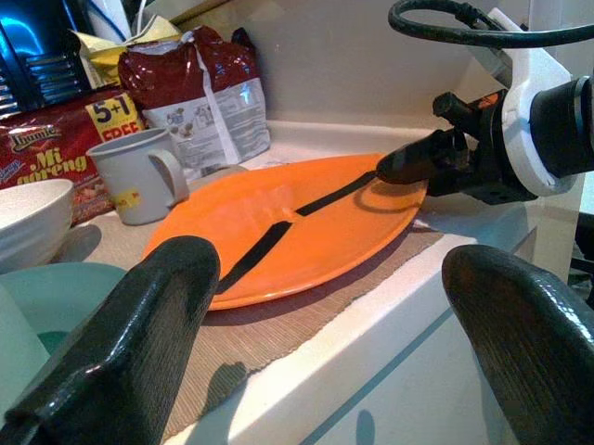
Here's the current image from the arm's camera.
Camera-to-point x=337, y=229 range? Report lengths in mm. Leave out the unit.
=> 268
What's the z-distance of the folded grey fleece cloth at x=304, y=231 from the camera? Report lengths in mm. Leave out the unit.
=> No folded grey fleece cloth visible
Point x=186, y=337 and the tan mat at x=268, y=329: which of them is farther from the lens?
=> tan mat at x=268, y=329
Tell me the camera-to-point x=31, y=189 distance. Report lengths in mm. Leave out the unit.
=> 355
